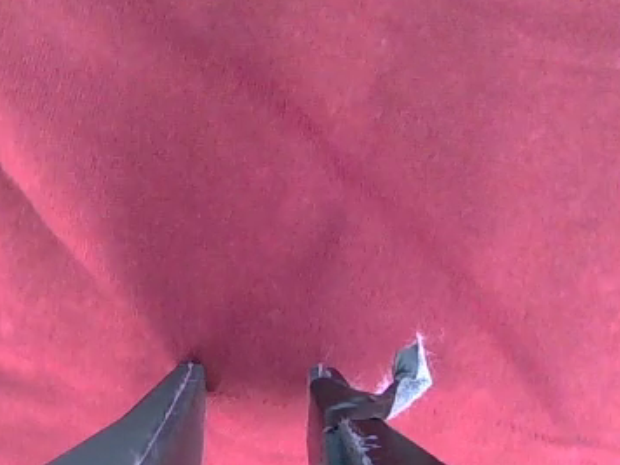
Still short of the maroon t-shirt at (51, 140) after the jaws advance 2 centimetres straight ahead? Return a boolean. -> True
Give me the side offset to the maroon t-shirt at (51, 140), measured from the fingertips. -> That's 4.5 centimetres to the left.
